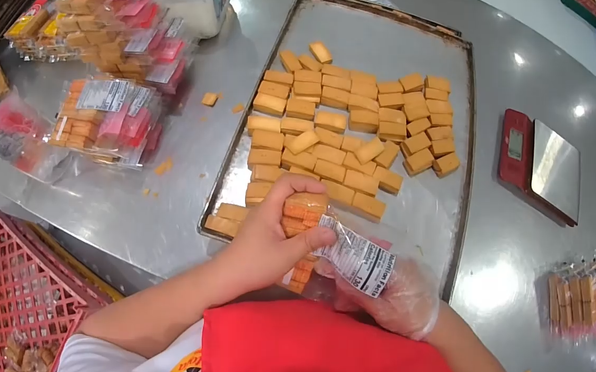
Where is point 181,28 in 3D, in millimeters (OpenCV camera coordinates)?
(-162, -239, 416)

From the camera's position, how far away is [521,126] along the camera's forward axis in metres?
0.462

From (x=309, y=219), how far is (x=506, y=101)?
87.62 inches

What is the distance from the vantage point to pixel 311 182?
0.280m

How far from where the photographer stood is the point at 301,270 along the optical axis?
30.6 centimetres

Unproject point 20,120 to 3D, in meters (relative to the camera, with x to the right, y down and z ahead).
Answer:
(-0.391, -0.109, 0.330)

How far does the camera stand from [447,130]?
419 millimetres

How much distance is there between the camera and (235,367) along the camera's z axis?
20.7 cm

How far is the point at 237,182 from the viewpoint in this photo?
15.17 inches

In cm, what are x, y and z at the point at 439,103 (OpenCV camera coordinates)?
(20.9, -12.4, 43.3)

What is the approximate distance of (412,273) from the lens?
0.269m

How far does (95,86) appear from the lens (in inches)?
14.33

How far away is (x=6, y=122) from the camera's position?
321 millimetres

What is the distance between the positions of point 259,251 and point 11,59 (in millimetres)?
854

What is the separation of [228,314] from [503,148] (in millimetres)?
494

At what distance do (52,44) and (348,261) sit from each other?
703mm

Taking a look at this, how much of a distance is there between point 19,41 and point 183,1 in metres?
0.469
